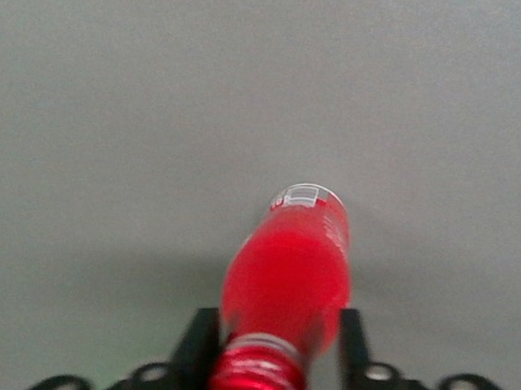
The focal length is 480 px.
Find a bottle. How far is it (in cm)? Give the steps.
Pixel: (287, 290)
Edges: (221, 305), (329, 343)
Span in the image = √((329 - 221)² + (343 - 305)²) = 114 px
True span ≈ 3.7 cm
Distance = focal length · true span / span in the image = 480 · 3.7 / 114 = 15.6 cm
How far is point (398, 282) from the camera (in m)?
0.30
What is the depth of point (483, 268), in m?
0.30
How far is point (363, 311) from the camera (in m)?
0.31
